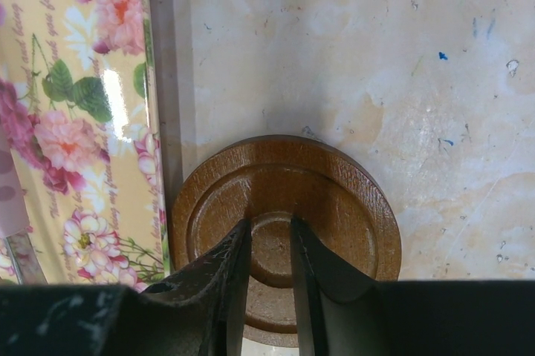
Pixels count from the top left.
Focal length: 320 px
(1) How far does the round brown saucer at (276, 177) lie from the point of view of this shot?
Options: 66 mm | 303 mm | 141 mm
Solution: 141 mm
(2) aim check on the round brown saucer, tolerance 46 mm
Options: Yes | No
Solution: Yes
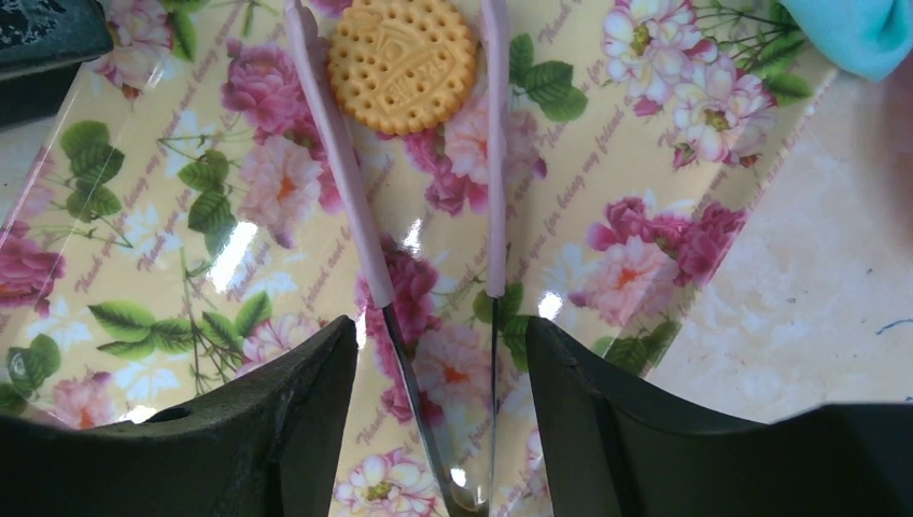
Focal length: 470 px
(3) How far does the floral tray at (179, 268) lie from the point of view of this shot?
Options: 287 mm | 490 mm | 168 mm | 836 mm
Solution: 168 mm
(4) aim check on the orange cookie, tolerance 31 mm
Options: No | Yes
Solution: No
